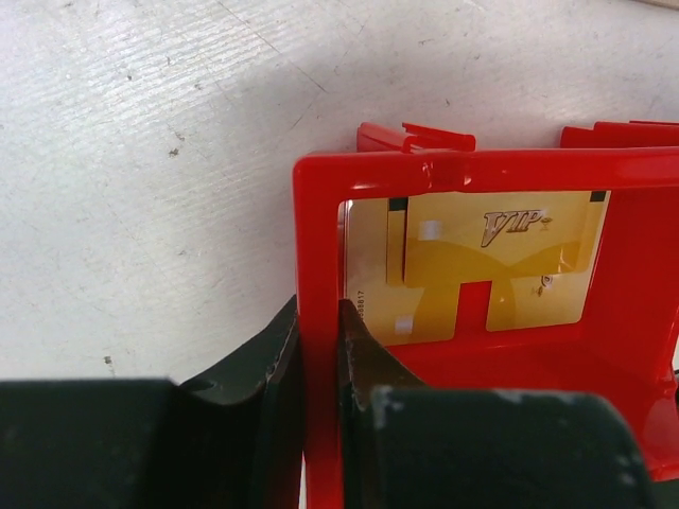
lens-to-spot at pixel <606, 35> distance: 7 in
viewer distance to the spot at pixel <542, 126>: 7 in
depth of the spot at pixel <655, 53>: 7 in
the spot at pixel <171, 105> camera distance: 6 in
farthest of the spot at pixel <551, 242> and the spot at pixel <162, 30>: The spot at pixel <551, 242>
